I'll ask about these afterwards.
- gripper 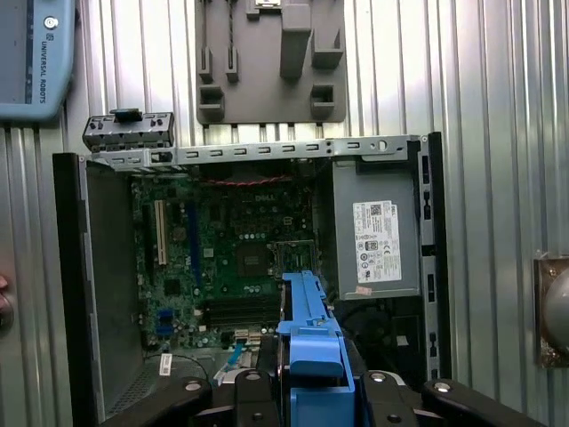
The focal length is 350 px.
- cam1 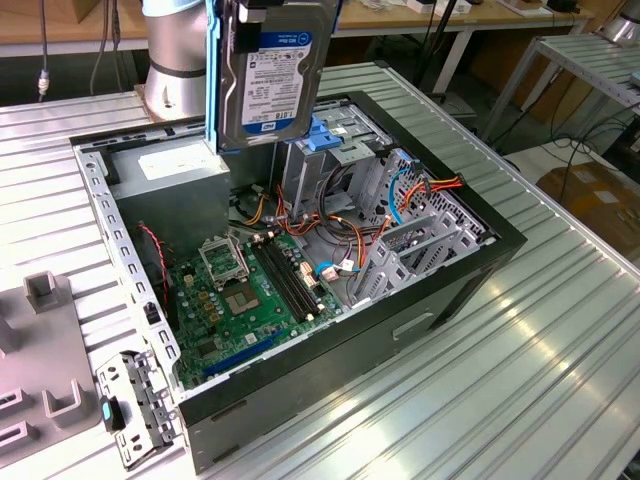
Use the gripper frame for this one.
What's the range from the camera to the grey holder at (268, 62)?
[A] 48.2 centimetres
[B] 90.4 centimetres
A
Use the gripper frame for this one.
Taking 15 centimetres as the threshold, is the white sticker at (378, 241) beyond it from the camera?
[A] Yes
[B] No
A
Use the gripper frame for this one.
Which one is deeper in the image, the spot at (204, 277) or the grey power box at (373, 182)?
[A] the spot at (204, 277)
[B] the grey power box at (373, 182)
A
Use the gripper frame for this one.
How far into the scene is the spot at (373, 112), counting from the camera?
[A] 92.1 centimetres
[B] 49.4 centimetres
B
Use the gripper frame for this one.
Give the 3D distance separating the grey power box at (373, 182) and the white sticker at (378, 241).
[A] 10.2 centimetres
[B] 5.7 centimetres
B
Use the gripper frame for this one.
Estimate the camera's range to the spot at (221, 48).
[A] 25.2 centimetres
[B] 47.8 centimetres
B
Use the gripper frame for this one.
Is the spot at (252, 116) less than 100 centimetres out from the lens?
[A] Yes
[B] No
A
